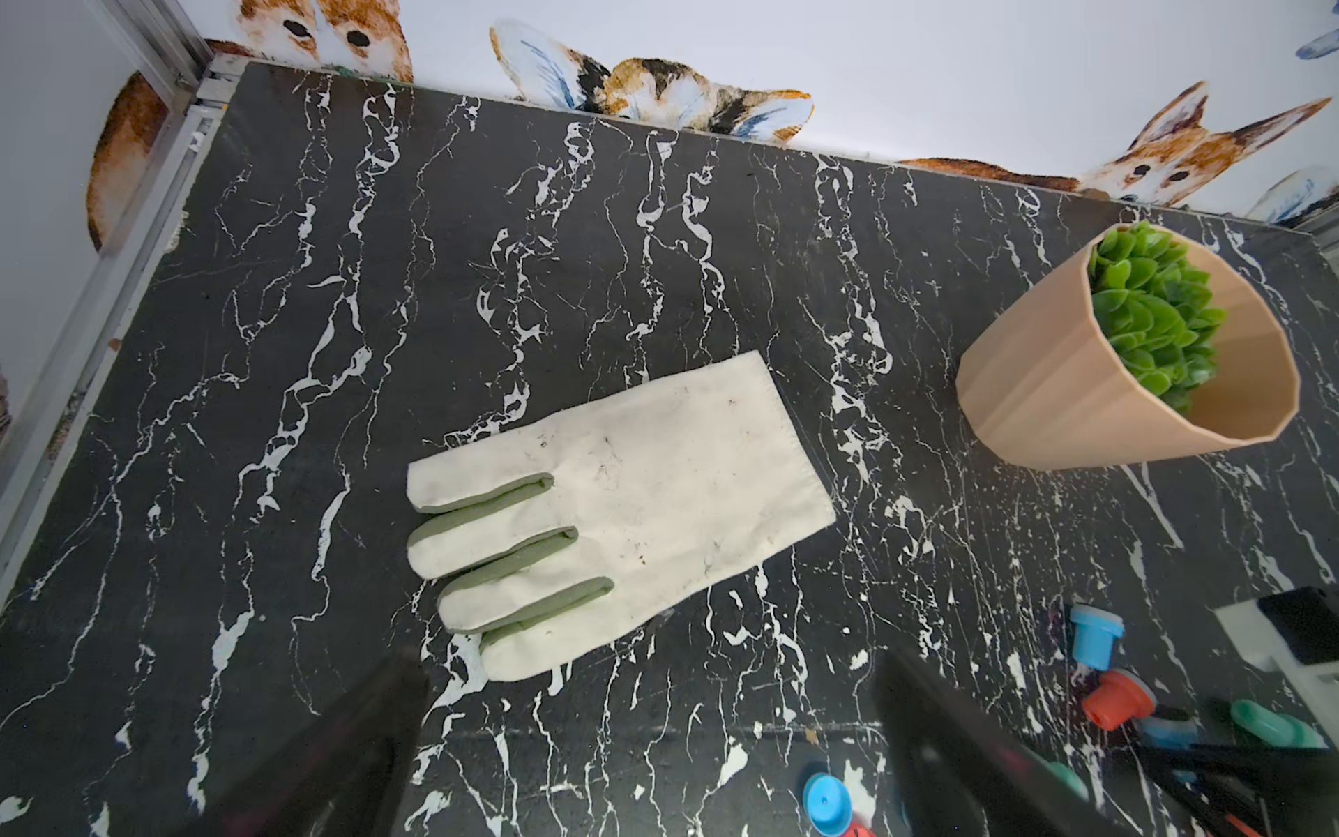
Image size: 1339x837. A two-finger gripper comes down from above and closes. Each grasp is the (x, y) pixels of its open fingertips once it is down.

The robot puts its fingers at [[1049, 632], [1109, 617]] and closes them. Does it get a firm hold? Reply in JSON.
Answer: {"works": true}

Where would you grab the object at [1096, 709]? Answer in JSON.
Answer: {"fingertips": [[1068, 594], [1109, 743]]}

